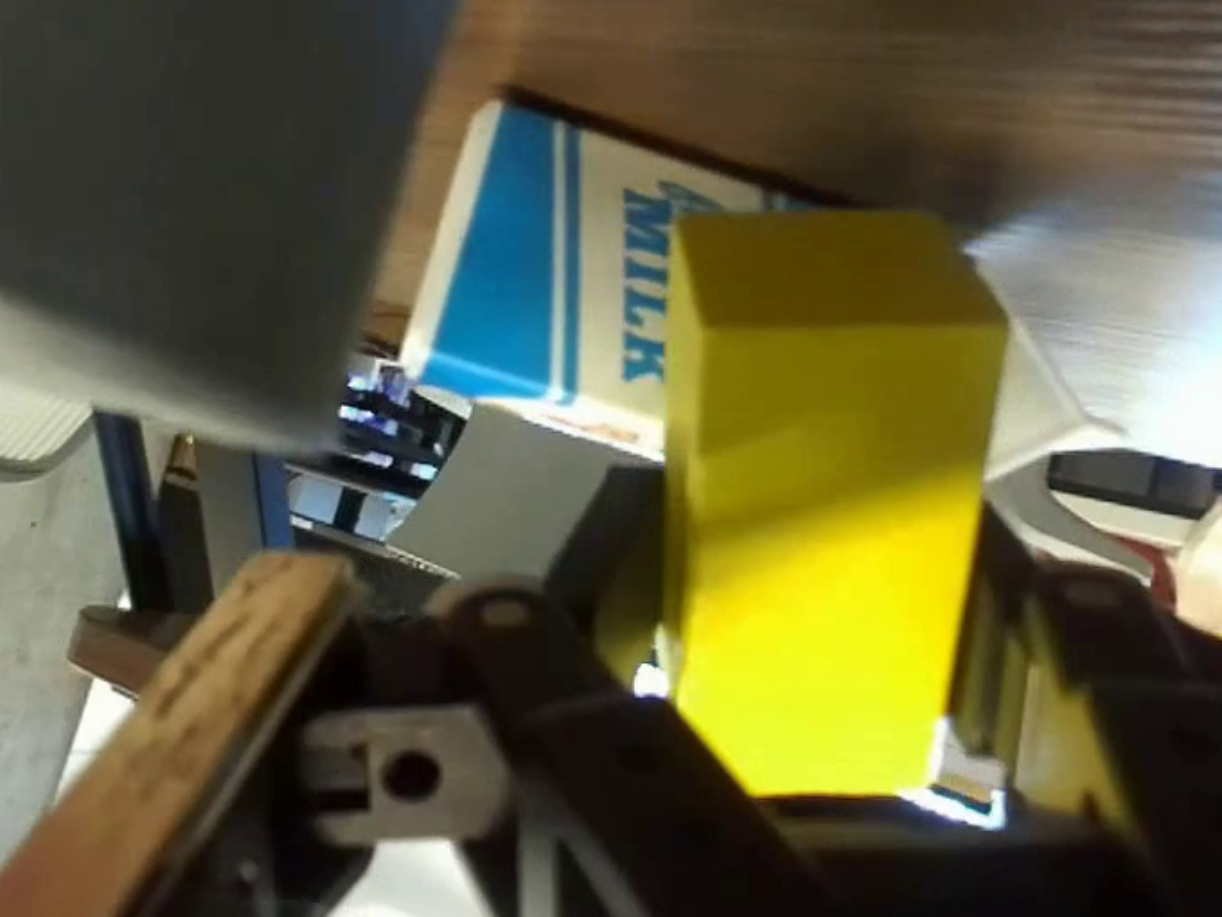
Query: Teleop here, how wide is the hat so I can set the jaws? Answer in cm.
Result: The camera can't see the hat from here.
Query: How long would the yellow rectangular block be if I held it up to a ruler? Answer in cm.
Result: About 6.8 cm
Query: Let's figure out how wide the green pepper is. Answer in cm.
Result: This photo doesn't show any green pepper.
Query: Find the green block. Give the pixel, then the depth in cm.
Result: I can't answer that: there isn't a green block in the photo.
